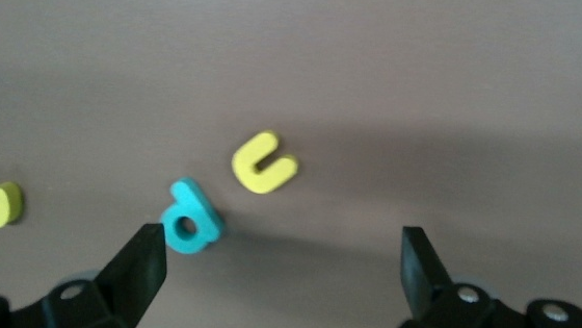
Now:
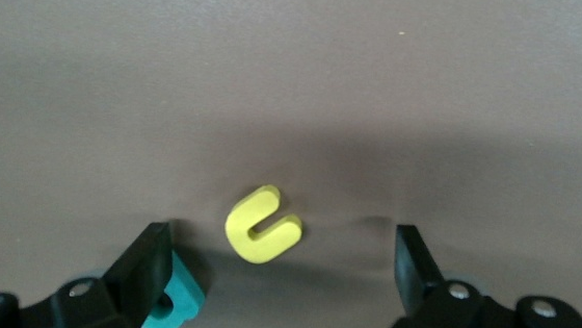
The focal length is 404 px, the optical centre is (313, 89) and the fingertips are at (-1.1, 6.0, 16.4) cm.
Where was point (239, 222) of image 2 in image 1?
[244, 160]
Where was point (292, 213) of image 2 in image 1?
[289, 154]
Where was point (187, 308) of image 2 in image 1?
[208, 232]
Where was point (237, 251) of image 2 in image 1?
[244, 184]
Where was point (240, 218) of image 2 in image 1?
[245, 156]
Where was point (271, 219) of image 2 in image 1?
[271, 157]
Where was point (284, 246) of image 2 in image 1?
[283, 178]
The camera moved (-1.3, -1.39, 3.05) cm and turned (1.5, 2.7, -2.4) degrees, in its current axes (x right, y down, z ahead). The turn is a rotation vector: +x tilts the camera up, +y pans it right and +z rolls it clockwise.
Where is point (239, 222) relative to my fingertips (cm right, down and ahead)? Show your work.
Match in image 1: (244, 160)
Lens distortion: small
Corrected for the turn = (244, 160) rotated by (-1.5, -2.7, 2.4) degrees = (221, 168)
Disparity in y = 168 - 222 = -54 px
Pixels from centre = 168 - 89 = 79 px
Depth = (focal length * move down - pixels from centre * move ahead) / disparity = (404 * (-1.39) - 79 * 3.05) / (-54) = (-561.56 - 240.95) / (-54) = -802.51 / (-54) = 14.9 cm
Right of the camera = (x - centre x) * depth / focal length = (239 - 313) * 14.9 / 404 = -2.7 cm
Down from the camera = (y - centre y) * depth / focal length = (222 - 89) * 14.9 / 404 = 4.9 cm
From the fingertips = (right, down, depth) - fingertips = (-2.7, 4.9, 14.9) - (-1.1, 6.0, 16.4) = (-1.6, -1.1, -1.5) cm
Between the fingers? maybe
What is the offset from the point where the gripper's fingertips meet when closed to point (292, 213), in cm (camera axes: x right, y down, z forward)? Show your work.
Match in image 1: (289, 154)
Lens distortion: small
Corrected for the turn = (289, 154) rotated by (-1.5, -2.7, 2.4) degrees = (267, 164)
Disparity in y = 164 - 213 = -49 px
Pixels from centre = 164 - 89 = 75 px
Depth = (focal length * move down - pixels from centre * move ahead) / disparity = (404 * (-1.39) - 75 * 3.05) / (-49) = (-561.56 - 228.75) / (-49) = -790.31 / (-49) = 16.1 cm
Right of the camera = (x - centre x) * depth / focal length = (292 - 313) * 16.1 / 404 = -0.8 cm
Down from the camera = (y - centre y) * depth / focal length = (213 - 89) * 16.1 / 404 = 4.9 cm
From the fingertips = (right, down, depth) - fingertips = (-0.8, 4.9, 16.1) - (-1.1, 6.0, 16.4) = (0.3, -1.1, -0.3) cm
Between the fingers? maybe
